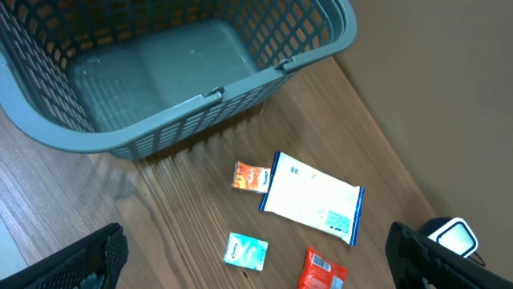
Sliding the basket located at (129, 71) straight sideways out of the frame, which way is the longer trip, right or left?
right
Cropping in from just one edge, from which edge, top or bottom, would the red pouch survive longer than the packet located at (252, 176)?
top
